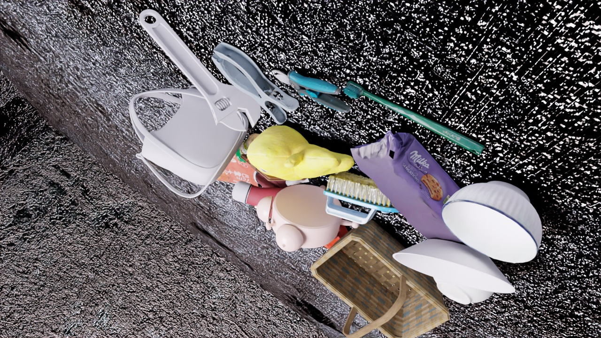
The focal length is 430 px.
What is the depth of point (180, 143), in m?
0.772
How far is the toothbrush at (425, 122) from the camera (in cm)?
53.8
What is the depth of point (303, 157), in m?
0.691
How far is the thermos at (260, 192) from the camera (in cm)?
90.8
